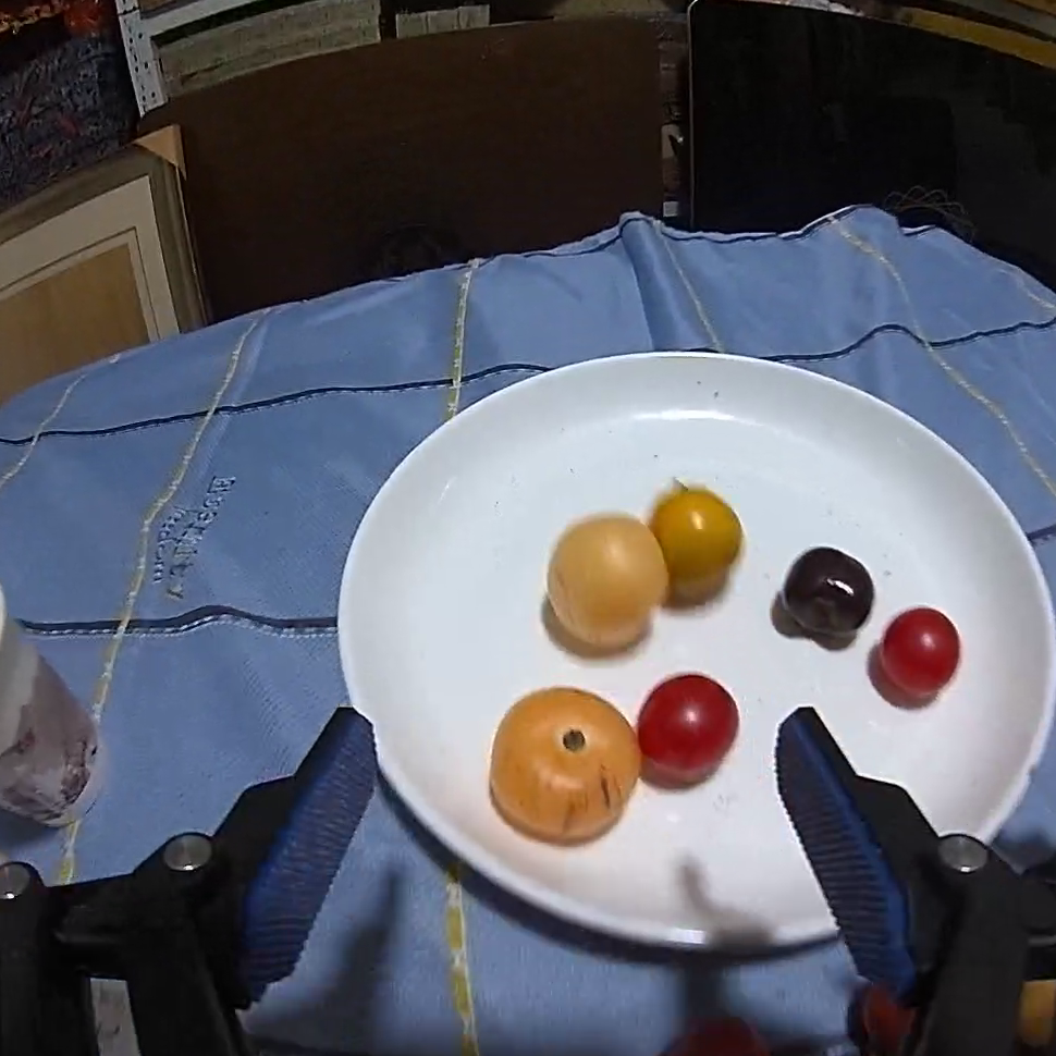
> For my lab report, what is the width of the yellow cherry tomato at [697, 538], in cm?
2.9 centimeters.
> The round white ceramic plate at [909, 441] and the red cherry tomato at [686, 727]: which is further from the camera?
The round white ceramic plate.
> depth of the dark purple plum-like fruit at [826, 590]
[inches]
8.5 inches.
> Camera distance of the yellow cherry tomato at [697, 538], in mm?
224 millimeters.
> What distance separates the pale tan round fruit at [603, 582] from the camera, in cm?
21.0 centimeters.
